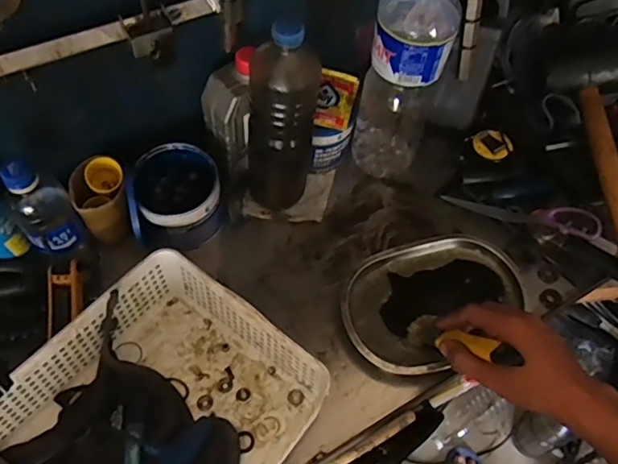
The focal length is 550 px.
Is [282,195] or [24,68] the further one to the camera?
[282,195]

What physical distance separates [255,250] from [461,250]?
0.261m

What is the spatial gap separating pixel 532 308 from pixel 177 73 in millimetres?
515

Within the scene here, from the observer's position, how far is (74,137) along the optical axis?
0.628 metres

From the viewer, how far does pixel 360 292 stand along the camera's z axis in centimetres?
66.5

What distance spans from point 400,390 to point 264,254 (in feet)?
0.777

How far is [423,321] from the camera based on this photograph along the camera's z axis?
2.089ft

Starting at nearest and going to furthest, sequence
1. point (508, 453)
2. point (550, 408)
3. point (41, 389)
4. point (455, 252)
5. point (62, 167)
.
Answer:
point (550, 408) < point (41, 389) < point (62, 167) < point (455, 252) < point (508, 453)

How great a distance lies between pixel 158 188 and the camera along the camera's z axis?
68.5 cm

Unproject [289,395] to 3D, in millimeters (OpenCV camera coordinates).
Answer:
(-21, 176, 592)

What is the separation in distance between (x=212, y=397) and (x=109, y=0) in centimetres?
41.0

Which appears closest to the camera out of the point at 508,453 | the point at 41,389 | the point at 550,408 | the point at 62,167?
the point at 550,408

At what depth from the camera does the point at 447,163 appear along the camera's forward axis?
78.8cm

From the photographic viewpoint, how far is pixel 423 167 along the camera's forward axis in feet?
2.572

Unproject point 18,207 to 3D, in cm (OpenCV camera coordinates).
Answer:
(-30.6, -2.6, 57.9)

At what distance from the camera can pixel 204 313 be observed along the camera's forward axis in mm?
644

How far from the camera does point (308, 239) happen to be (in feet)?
2.326

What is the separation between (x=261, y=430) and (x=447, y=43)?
0.449 meters

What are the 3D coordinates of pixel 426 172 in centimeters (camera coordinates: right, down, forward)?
(16.7, -8.4, 77.9)

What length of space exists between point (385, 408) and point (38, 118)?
0.492m

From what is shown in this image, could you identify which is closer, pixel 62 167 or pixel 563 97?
pixel 62 167

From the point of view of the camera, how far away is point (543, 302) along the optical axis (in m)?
0.673

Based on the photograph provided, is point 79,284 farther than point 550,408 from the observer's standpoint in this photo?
Yes
